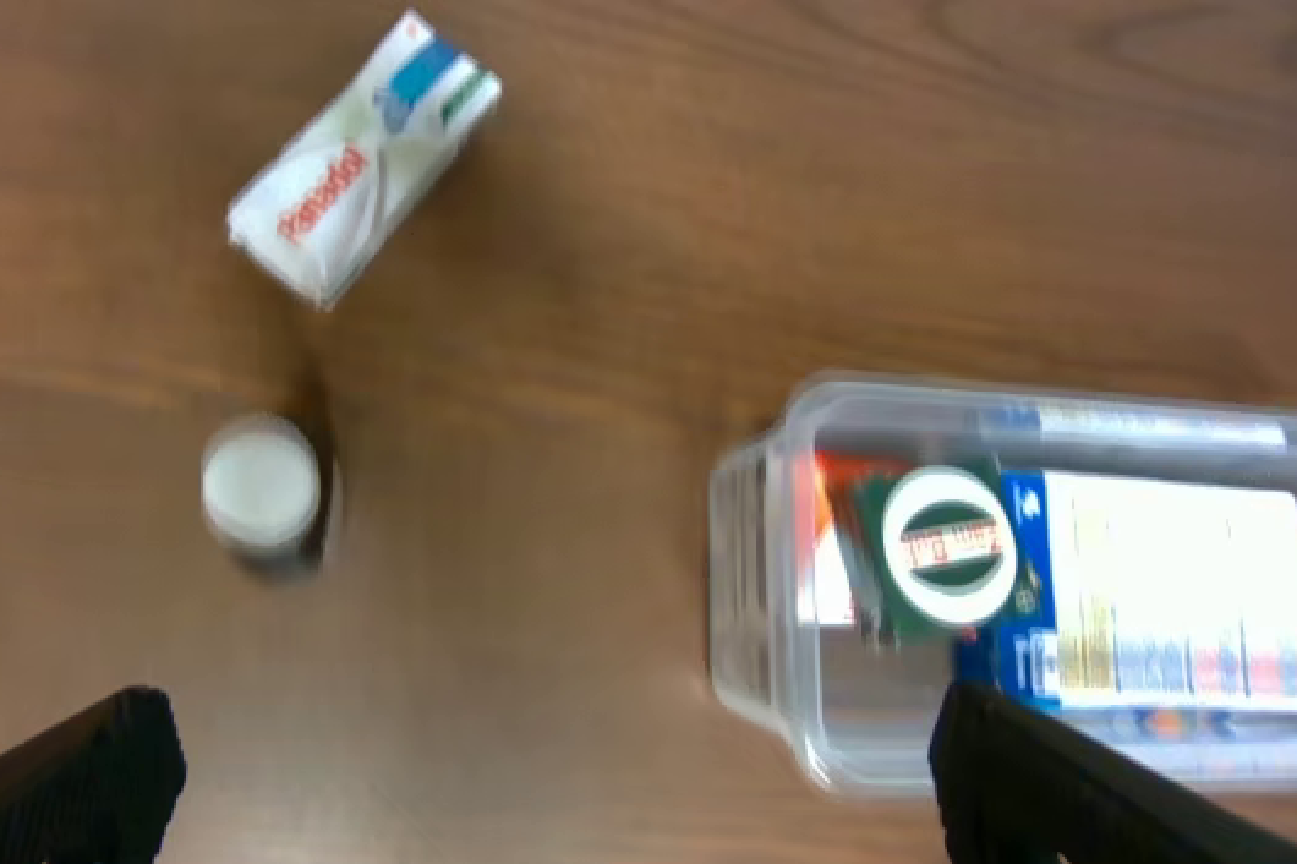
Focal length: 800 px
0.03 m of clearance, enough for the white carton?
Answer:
No
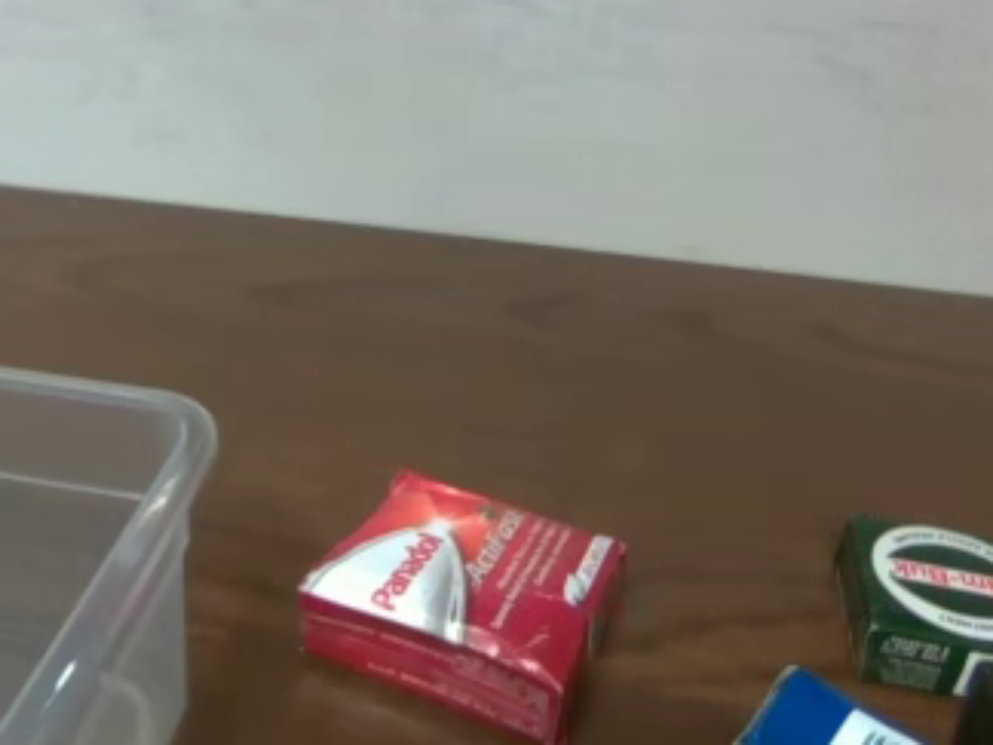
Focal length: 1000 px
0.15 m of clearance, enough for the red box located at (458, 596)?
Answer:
Yes
